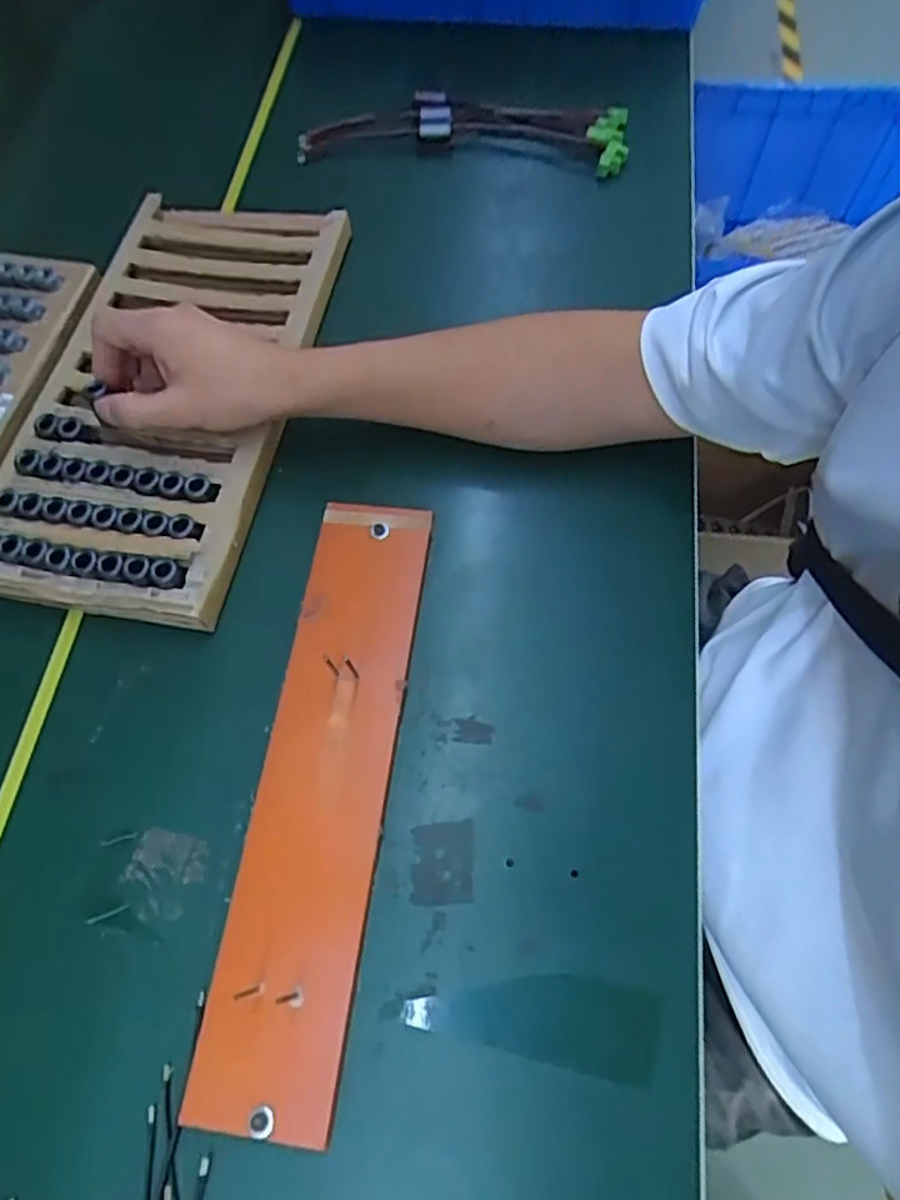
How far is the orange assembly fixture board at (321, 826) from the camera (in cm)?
39.8
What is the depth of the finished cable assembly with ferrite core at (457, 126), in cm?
59.4
